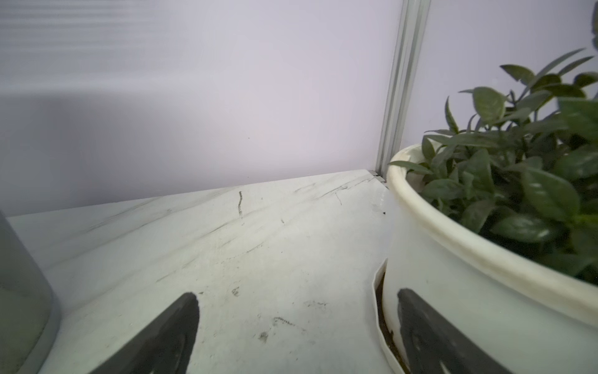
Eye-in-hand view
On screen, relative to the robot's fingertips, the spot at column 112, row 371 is lower.
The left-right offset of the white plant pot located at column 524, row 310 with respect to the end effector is 9.8cm to the right.
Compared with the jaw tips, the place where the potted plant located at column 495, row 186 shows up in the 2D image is higher.
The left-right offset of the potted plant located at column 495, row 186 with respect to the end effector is 11.1cm to the right.
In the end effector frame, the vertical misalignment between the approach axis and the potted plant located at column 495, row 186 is 3.3cm up.
